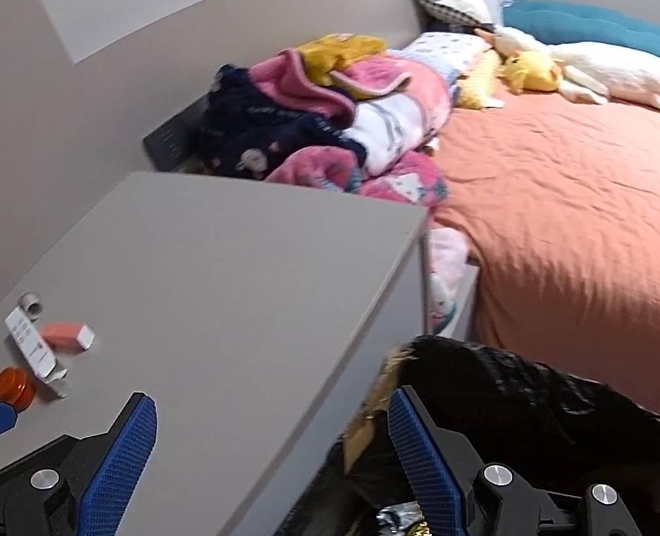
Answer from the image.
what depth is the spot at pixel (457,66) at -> 1136mm
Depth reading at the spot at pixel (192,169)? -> 696mm
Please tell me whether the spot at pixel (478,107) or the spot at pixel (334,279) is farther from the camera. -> The spot at pixel (478,107)
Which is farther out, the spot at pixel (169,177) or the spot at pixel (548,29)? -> The spot at pixel (548,29)
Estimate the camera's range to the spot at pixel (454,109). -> 1102mm
